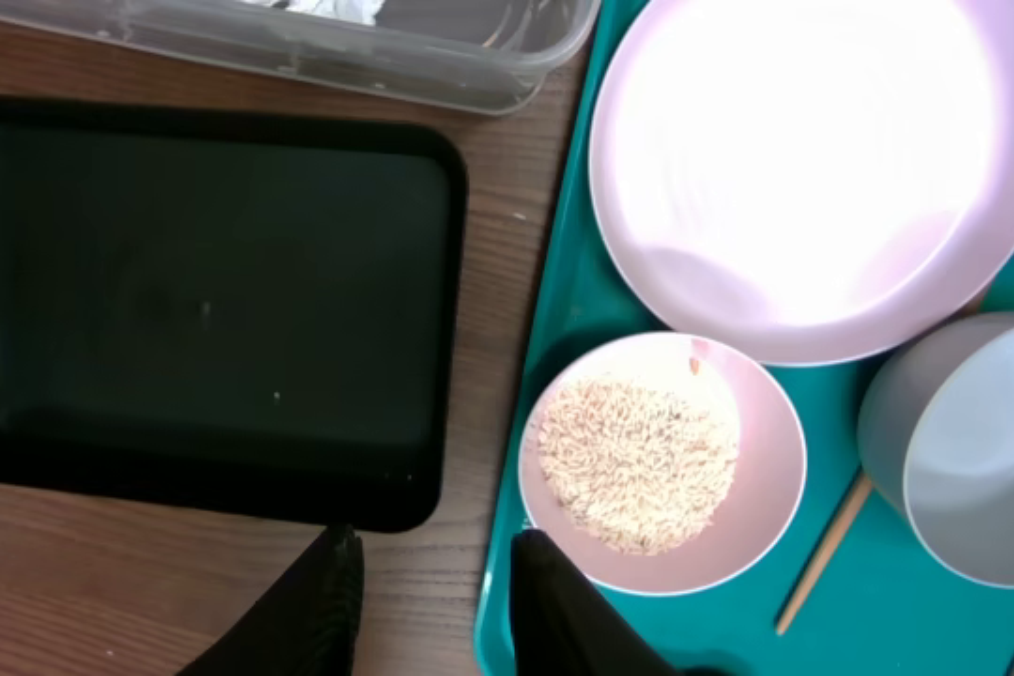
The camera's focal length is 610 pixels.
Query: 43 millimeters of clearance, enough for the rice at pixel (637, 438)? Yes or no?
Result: No.
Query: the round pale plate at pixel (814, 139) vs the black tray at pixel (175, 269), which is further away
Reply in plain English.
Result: That would be the black tray.
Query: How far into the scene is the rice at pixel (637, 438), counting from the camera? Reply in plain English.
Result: Close to 292 millimeters.
